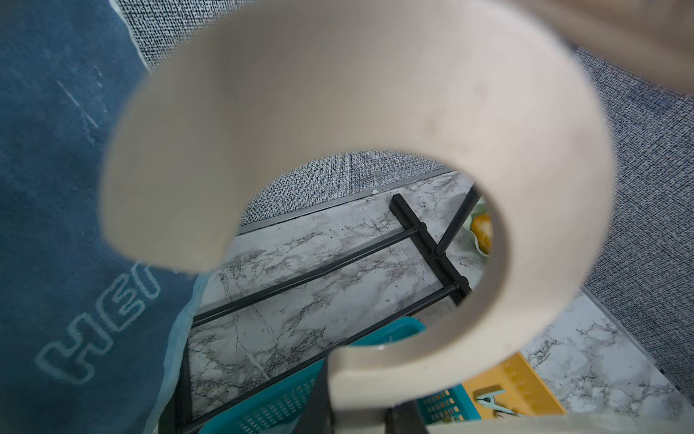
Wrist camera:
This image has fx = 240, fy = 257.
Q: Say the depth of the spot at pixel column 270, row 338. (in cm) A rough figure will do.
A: Maybe 46 centimeters.
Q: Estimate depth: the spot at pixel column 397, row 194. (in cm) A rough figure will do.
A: Depth: 65 centimeters.
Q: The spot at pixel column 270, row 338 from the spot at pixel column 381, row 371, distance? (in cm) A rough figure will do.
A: Close to 46 centimeters.
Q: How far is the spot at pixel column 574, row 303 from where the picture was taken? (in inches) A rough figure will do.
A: That's 22 inches.
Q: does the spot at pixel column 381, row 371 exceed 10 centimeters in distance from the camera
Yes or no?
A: No.
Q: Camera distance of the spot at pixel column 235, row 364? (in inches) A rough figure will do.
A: Looks like 17 inches.
